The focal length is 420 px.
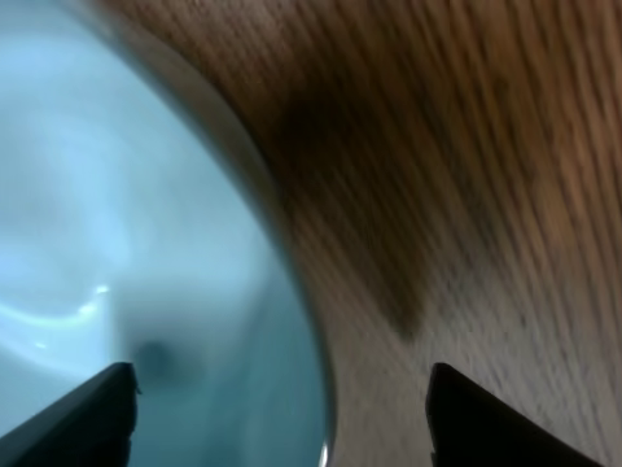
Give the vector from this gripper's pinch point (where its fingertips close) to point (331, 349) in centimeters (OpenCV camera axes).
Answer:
(1.2, -0.3, 1.9)

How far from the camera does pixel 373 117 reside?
0.280 feet

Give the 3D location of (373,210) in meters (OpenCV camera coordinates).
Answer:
(0.014, -0.005, 0.094)

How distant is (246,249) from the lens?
9.3 centimetres

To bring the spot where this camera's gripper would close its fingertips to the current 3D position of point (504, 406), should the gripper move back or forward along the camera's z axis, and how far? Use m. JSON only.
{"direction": "back", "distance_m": 0.022}

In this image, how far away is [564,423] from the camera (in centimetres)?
12.0

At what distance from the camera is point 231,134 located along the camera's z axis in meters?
0.084

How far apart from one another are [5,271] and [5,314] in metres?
0.014

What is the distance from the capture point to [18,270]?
0.099 metres

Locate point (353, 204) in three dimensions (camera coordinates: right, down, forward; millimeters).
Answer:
(9, -6, 94)

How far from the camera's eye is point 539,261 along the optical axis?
0.322 feet

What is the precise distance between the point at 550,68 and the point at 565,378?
0.258ft

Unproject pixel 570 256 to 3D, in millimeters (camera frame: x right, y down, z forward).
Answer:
(58, 5, 97)

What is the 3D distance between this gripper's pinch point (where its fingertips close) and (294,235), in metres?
0.034

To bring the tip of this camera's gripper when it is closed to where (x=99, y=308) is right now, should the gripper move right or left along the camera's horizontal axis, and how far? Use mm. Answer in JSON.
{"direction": "left", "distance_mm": 46}

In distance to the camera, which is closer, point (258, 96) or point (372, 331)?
point (258, 96)

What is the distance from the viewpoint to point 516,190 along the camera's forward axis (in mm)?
91

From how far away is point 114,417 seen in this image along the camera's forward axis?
82mm

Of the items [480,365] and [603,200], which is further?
[480,365]

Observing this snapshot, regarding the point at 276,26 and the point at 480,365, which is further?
the point at 480,365

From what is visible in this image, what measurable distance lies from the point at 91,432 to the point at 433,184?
0.269 feet

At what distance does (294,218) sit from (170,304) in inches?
1.45

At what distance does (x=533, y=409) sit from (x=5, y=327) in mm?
145

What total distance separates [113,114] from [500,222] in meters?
0.084

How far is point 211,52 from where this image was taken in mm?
82
